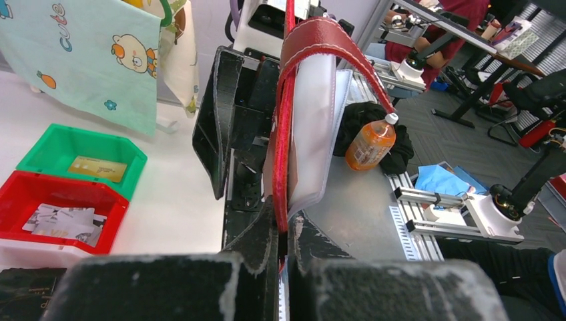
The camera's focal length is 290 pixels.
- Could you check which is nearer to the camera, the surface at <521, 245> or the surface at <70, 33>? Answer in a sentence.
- The surface at <70, 33> is closest.
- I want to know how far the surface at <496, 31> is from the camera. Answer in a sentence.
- It's 2954 mm away.
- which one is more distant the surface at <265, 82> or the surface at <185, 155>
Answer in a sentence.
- The surface at <185, 155> sits farther back.
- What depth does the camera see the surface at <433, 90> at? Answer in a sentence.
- That's 3944 mm.
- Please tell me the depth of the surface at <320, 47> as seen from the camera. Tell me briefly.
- 106 mm from the camera.
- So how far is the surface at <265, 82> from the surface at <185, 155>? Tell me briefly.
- Straight line: 520 mm.
